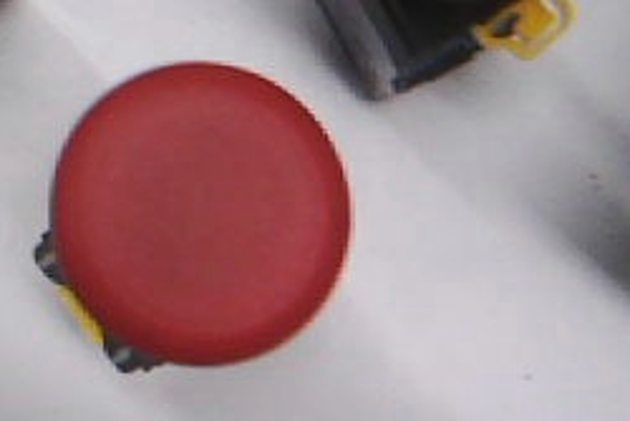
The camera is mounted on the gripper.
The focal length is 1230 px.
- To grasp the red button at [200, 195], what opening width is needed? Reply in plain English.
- To grasp the red button at [200, 195], the gripper must open about 3.8 centimetres.
